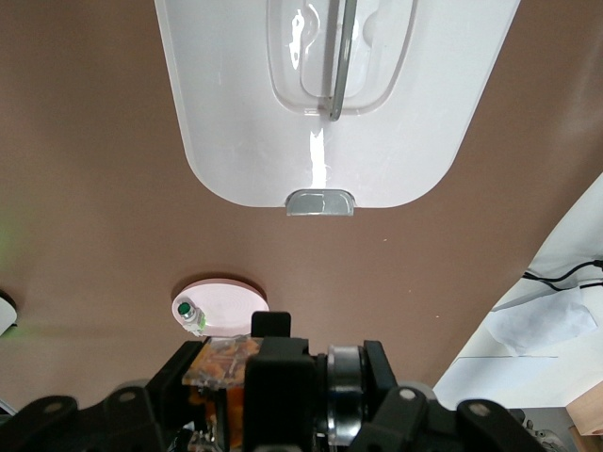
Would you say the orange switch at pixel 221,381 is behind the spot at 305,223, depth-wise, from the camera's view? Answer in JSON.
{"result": false}

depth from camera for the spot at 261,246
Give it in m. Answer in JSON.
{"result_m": 0.605}

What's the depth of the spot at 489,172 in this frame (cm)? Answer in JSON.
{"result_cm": 52.5}

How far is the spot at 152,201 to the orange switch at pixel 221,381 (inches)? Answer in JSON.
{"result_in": 18.0}

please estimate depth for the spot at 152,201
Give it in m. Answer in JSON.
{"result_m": 0.526}

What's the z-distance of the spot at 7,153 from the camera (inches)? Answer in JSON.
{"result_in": 18.1}

